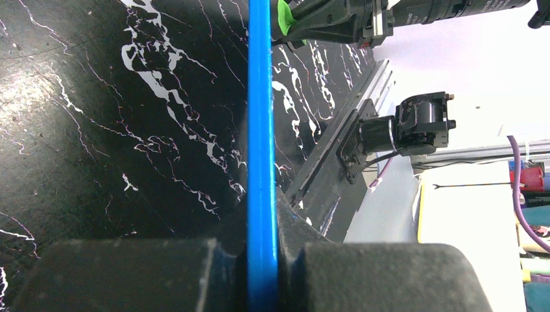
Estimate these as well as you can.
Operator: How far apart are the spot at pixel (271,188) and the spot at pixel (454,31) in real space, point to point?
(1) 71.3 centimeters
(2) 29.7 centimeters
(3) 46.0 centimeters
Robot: 1
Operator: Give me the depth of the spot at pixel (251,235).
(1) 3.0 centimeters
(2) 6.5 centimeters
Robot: 2
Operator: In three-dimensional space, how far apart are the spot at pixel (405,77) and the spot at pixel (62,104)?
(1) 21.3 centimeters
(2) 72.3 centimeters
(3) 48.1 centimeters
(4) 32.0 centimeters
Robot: 2
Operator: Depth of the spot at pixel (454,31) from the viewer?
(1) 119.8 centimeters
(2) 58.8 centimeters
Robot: 2
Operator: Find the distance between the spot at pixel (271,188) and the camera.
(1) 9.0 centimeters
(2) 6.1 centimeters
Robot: 2
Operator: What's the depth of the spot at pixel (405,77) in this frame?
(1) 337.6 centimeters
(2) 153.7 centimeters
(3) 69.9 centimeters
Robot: 3
